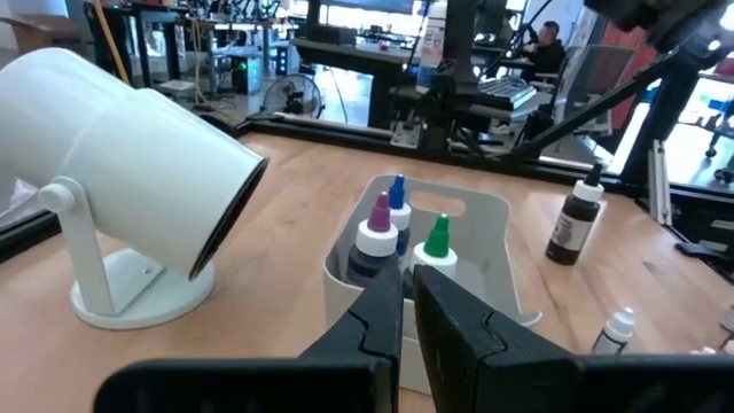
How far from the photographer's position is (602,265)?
44.1 centimetres

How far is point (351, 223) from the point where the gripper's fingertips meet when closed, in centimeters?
20.0

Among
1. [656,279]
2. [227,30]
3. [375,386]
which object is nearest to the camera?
[375,386]

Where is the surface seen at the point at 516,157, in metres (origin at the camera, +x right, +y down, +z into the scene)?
(0.282, -0.102, 0.713)

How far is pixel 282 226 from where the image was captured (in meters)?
0.438

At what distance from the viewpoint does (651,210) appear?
23.77 inches

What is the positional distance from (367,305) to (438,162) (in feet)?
2.160

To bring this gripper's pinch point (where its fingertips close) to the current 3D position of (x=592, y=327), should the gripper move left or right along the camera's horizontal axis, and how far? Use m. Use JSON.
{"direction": "right", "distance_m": 0.194}

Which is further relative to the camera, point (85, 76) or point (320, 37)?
point (320, 37)

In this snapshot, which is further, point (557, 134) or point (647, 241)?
point (557, 134)

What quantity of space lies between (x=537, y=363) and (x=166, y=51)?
5.057m

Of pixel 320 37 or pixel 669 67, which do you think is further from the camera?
pixel 320 37

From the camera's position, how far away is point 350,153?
0.710m

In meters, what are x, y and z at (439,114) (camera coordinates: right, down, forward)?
(0.130, -0.179, 0.687)

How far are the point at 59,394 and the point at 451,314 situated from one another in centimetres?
27.5

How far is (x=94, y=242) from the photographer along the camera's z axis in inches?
9.26

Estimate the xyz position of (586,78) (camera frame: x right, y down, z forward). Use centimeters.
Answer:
(175.4, -106.9, 298.0)

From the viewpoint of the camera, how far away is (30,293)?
0.979ft

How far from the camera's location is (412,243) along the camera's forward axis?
0.412 meters

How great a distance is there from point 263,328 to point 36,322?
16.5 centimetres

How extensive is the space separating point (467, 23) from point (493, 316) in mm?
654

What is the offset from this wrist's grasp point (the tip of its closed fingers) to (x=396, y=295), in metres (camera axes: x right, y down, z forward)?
(-0.004, 0.000, -0.026)

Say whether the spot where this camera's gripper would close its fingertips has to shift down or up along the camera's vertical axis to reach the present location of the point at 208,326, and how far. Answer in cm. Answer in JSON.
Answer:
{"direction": "down", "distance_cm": 7.1}

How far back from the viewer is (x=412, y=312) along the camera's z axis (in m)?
0.222

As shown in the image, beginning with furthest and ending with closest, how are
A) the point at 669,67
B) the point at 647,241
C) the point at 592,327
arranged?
the point at 669,67 > the point at 647,241 > the point at 592,327

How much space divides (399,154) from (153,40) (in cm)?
454.7

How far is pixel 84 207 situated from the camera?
22.4cm
